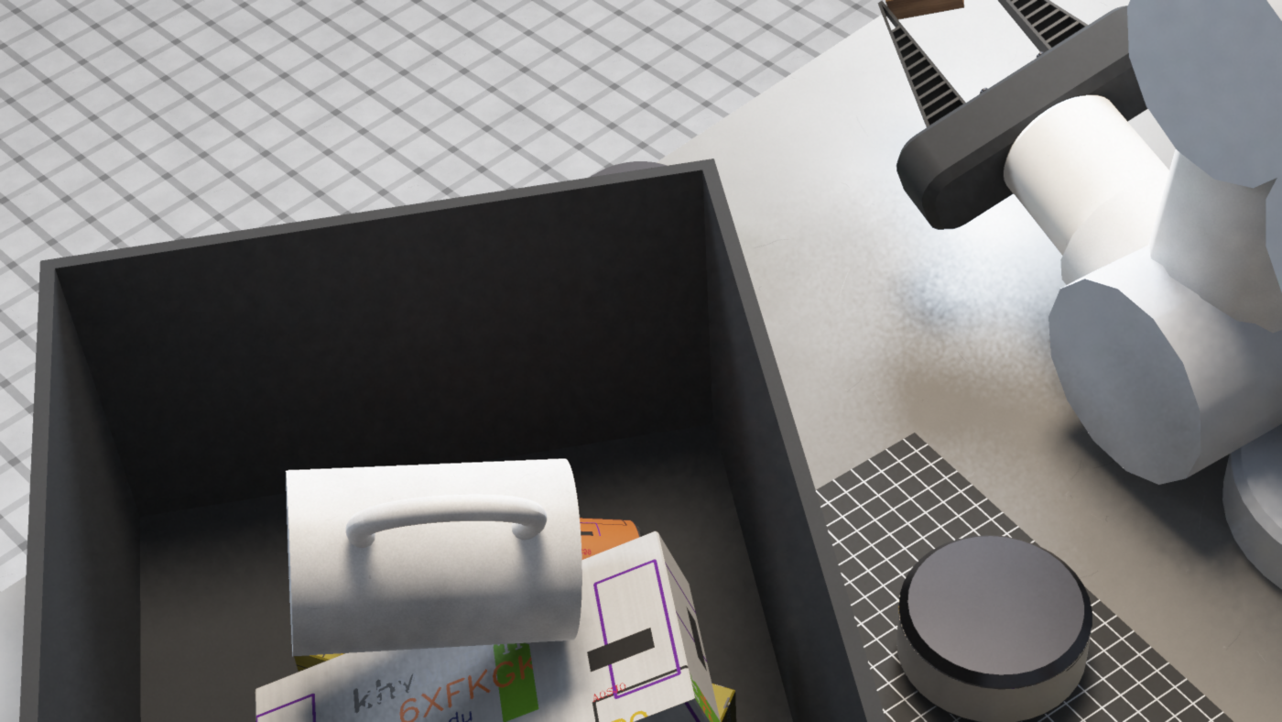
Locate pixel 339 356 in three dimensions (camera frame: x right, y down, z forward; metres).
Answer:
(-0.141, -0.002, 0.981)

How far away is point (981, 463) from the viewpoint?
3.396 ft

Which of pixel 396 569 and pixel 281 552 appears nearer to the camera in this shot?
pixel 396 569

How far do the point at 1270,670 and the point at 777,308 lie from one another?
321mm

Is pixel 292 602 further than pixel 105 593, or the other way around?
pixel 105 593

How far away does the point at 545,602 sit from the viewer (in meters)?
0.819

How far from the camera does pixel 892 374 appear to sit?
1080mm

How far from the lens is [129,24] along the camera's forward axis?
2.781 m

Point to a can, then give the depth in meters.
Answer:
(994, 629), 0.920 meters

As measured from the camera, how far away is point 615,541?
0.934m

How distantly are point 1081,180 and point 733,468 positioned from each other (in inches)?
8.67

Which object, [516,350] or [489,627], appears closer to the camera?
[489,627]

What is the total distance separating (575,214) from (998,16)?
1.466ft

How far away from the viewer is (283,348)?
972 millimetres

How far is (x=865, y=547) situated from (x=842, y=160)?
28.4cm

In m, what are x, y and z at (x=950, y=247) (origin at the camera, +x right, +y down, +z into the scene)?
(0.168, -0.062, 1.145)

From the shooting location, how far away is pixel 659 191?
94.4cm

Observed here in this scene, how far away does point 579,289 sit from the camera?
0.977 meters
